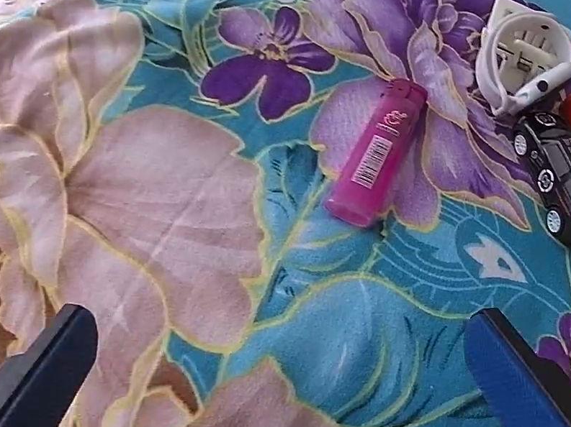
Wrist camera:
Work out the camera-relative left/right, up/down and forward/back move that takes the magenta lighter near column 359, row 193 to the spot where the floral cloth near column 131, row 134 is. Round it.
0.10 m to the left, 0.03 m up, 0.02 m forward
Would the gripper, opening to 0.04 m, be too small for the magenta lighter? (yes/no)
no
